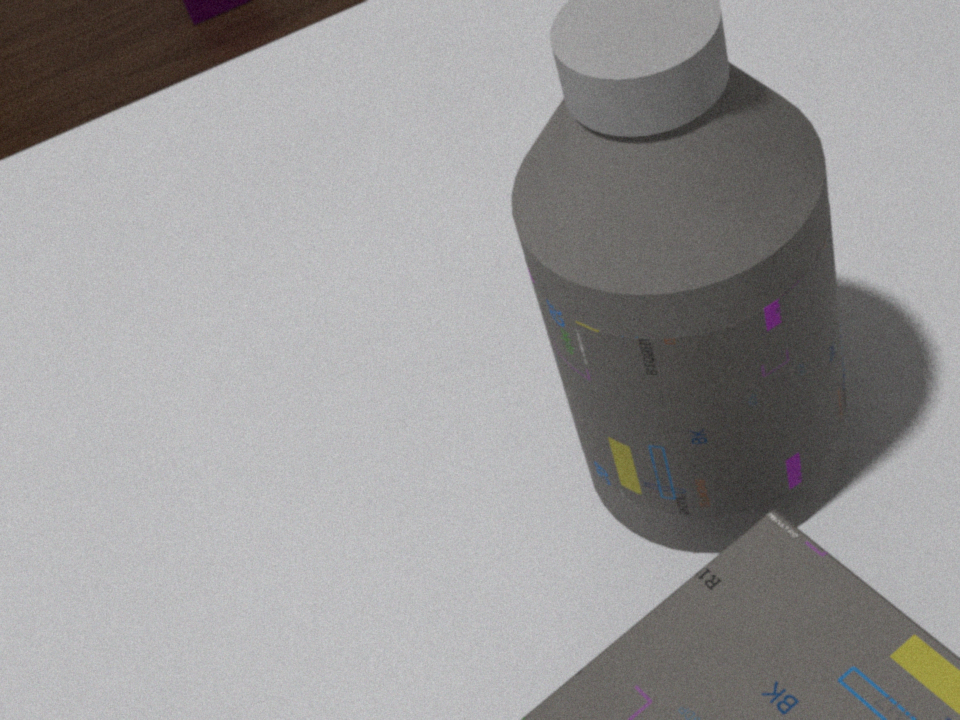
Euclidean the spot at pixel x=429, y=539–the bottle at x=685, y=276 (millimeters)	113
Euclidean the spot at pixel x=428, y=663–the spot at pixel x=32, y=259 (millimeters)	196
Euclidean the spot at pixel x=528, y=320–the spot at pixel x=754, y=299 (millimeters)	121
